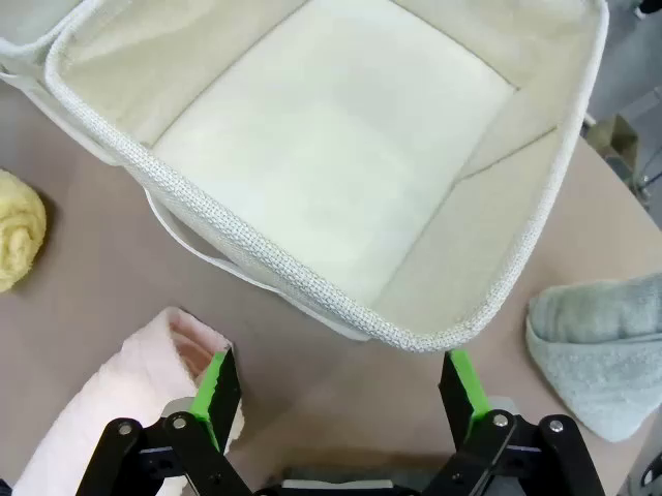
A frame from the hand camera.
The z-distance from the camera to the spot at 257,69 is 27.3 cm.
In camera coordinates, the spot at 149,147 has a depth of 24.9 cm.
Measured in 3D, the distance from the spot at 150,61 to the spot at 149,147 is 7.8 cm.
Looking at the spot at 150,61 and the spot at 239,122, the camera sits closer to the spot at 150,61.
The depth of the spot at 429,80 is 29.0 cm.
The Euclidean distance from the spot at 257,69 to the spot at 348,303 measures 23.7 cm.
